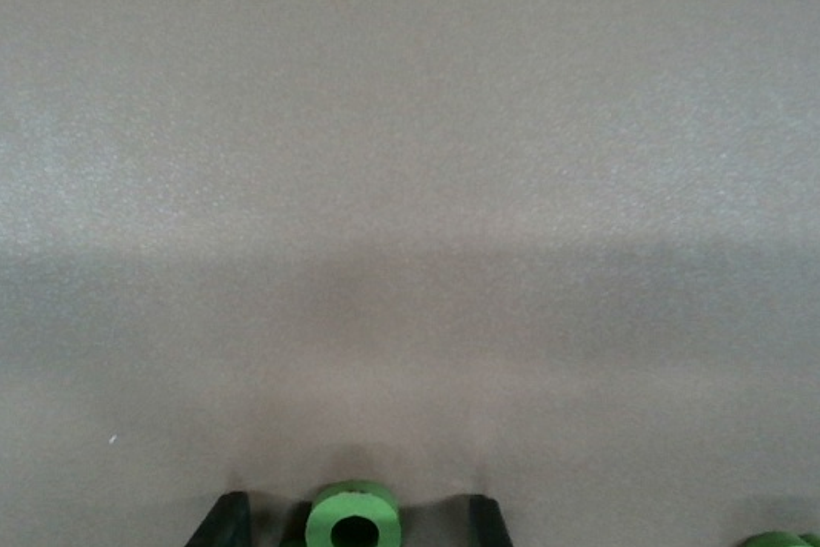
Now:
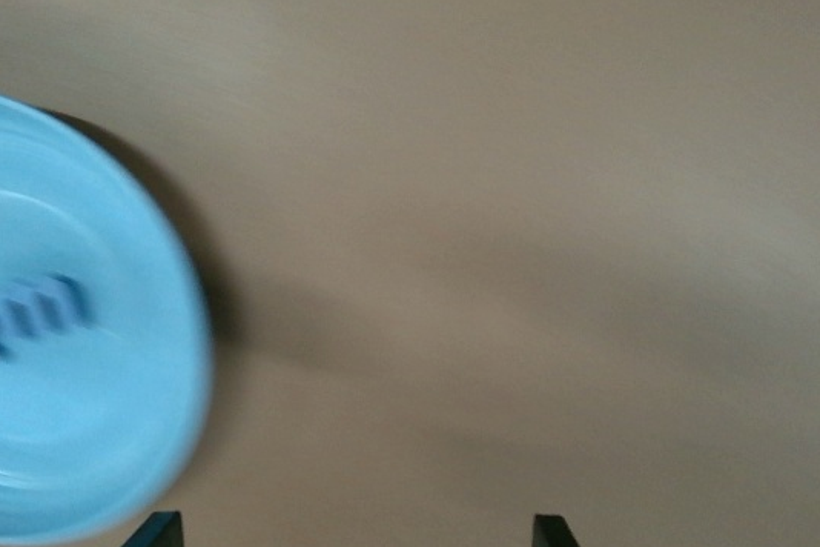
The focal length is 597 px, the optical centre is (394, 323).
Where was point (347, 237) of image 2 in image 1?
out of view
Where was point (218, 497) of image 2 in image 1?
out of view
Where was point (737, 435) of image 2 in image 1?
[191, 106]
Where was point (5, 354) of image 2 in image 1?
out of view
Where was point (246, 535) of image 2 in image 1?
out of view
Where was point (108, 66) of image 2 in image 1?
out of view
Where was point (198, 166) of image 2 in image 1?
out of view
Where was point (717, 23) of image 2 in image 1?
out of view
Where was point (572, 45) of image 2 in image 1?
out of view
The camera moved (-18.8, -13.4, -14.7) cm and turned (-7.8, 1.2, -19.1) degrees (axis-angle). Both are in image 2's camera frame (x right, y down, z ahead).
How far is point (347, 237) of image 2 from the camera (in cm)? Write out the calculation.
Match in image 1: out of view, so can't triangulate
Depth ≈ 25.8 cm
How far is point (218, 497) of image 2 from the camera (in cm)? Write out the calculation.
Match in image 1: out of view, so can't triangulate
Depth ≈ 29.2 cm
